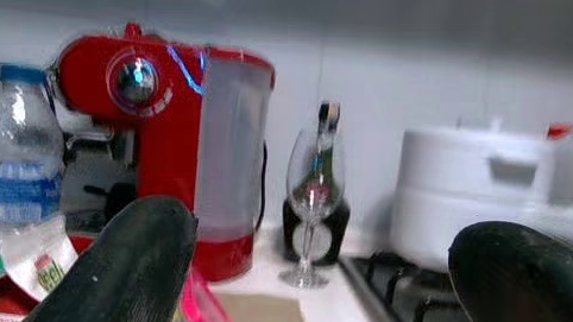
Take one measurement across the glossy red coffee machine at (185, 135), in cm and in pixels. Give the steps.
True size ≈ 20.9 cm
Edges: (138, 173), (272, 66)
Size in pixels = sqrt((272 - 138)^2 + (173 - 66)^2) = 171 px
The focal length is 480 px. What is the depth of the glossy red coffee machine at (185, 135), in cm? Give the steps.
Depth = focal length * true size / size in pixels = 480 * 20.9 / 171 = 58.7 cm
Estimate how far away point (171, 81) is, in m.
0.54
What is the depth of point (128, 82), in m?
0.54
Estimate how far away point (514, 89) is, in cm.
82.1
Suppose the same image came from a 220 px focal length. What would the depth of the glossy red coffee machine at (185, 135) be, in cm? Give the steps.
Depth = focal length * true size / size in pixels = 220 * 20.9 / 171 = 26.9 cm
